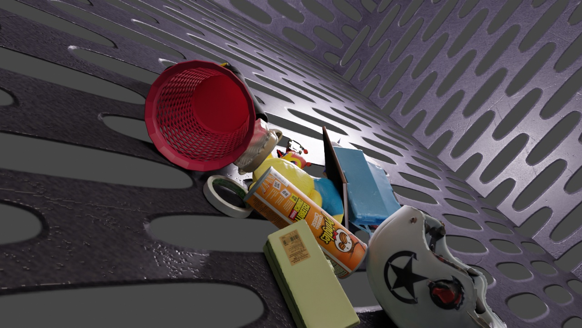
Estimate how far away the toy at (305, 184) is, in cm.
83.5
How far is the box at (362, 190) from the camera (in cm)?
97.7
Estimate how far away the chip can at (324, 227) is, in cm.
71.2
